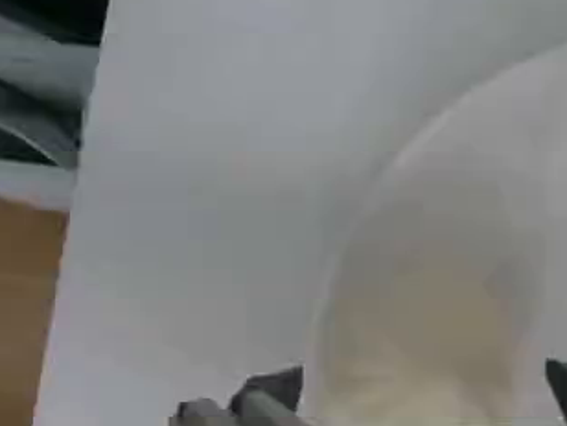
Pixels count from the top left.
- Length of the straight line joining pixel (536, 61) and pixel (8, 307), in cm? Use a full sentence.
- The real-world distance between pixel (536, 61) and pixel (8, 307) is approximately 102.1 cm.
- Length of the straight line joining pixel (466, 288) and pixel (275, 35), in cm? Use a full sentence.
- The real-world distance between pixel (466, 288) and pixel (275, 35) is approximately 14.6 cm.
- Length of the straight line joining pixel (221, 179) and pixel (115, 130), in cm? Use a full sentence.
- The real-world distance between pixel (221, 179) and pixel (115, 130) is approximately 5.6 cm.
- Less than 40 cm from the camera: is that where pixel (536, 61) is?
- yes
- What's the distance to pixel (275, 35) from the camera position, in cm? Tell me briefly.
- Pixel (275, 35) is at a depth of 28.9 cm.
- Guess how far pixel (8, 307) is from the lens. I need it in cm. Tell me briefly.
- The camera's distance to pixel (8, 307) comes out to 107.1 cm.
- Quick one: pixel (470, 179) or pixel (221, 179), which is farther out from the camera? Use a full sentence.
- Seen from the camera, of pixel (221, 179) and pixel (470, 179) the further one is pixel (221, 179).
